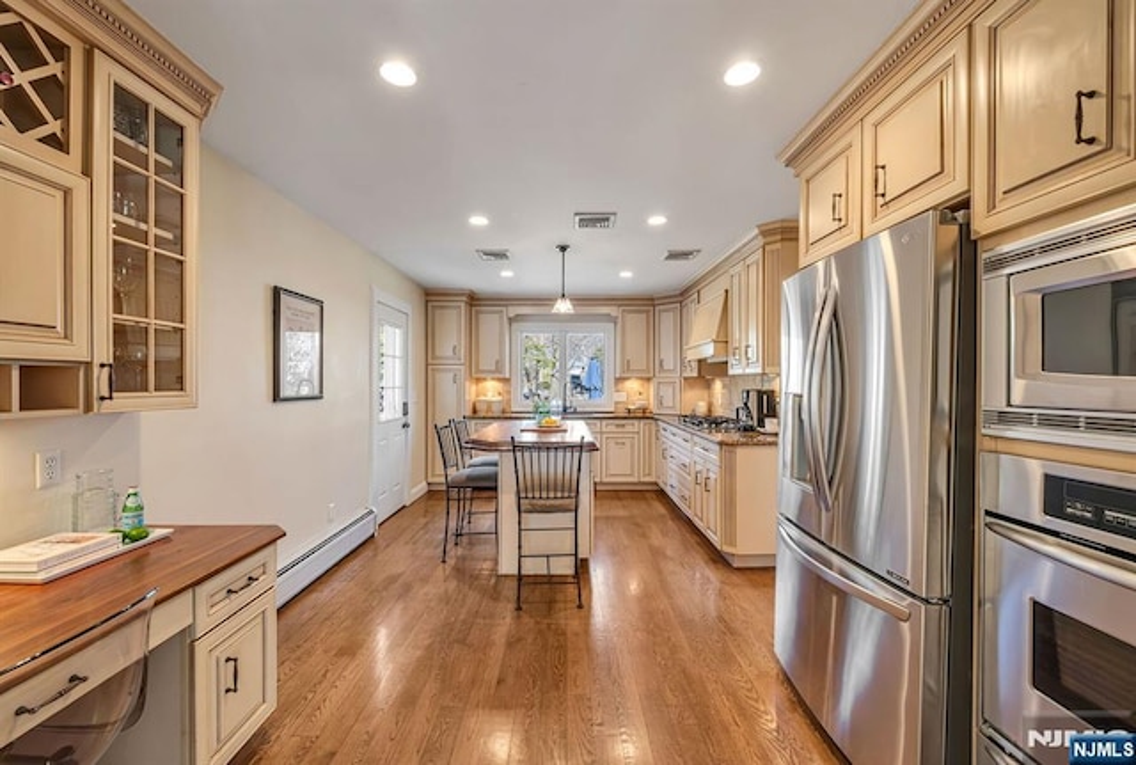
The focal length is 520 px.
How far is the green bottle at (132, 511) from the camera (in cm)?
181.9
